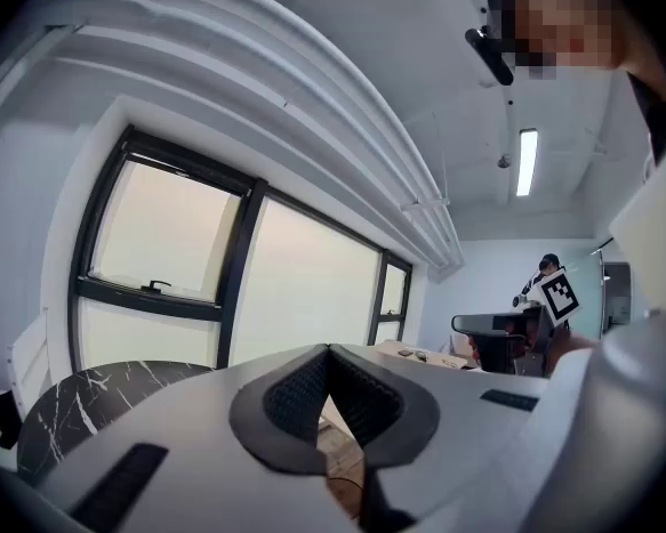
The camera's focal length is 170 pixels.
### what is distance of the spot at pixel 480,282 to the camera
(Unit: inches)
Its depth is about 108.2 in.

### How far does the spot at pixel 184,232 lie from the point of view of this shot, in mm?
The camera is 796 mm from the spot at pixel 184,232.

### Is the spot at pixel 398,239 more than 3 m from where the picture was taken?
no

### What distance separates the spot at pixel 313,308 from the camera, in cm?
Depth: 148.1 cm.

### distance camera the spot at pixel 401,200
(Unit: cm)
Maybe 136.6 cm.

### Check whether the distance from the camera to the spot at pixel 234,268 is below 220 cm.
yes

